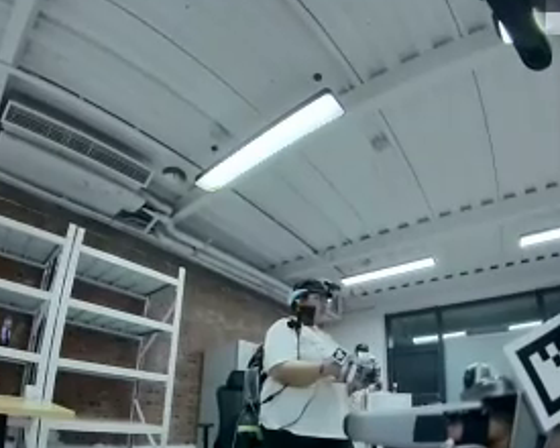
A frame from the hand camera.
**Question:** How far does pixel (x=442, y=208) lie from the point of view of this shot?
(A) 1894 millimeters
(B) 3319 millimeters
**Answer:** (B) 3319 millimeters

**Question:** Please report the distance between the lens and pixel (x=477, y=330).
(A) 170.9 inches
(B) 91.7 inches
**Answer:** (A) 170.9 inches

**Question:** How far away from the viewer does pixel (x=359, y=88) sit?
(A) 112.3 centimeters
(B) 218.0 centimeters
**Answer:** (B) 218.0 centimeters

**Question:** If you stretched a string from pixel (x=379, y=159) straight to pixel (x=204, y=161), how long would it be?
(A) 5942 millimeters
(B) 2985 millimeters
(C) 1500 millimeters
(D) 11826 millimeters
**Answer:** (C) 1500 millimeters

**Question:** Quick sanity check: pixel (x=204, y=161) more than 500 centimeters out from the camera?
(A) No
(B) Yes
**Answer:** (A) No

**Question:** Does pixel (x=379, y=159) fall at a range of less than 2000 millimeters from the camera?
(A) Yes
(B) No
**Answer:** (B) No

